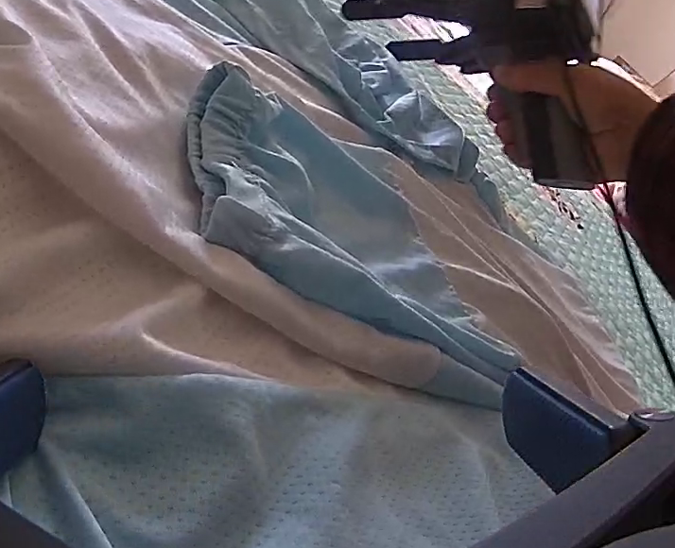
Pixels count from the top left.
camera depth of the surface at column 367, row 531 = 16.6 cm
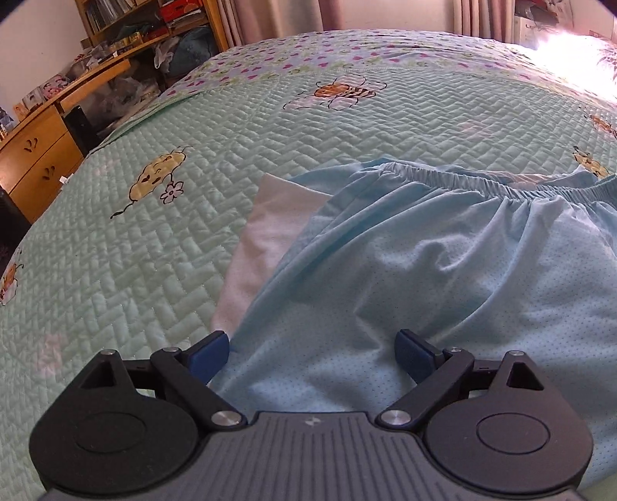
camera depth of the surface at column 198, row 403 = 6.5 cm
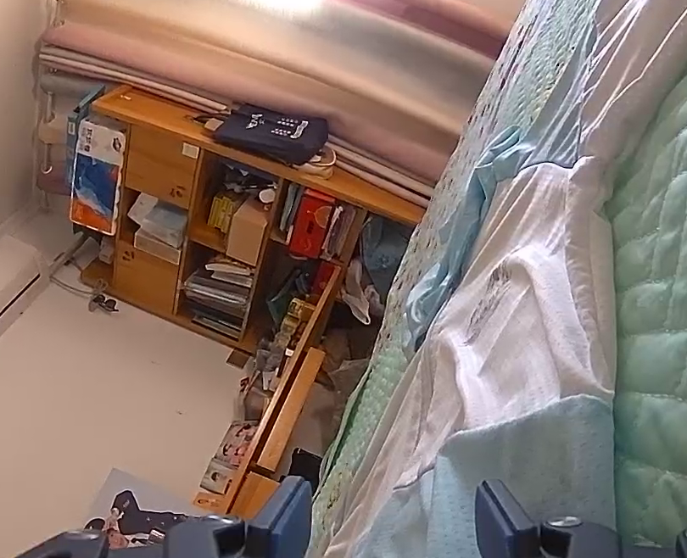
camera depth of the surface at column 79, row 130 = 251.4 cm
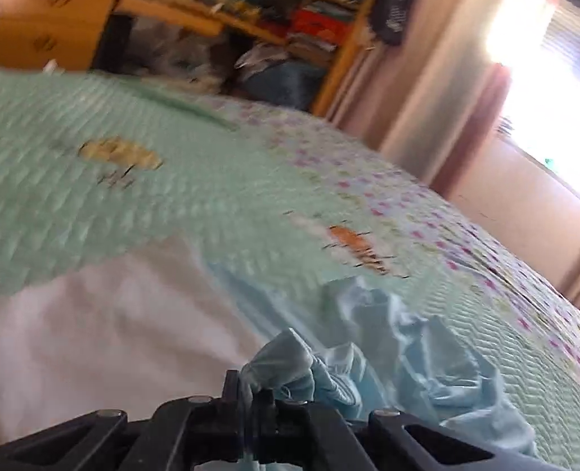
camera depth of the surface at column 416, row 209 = 96.4 cm
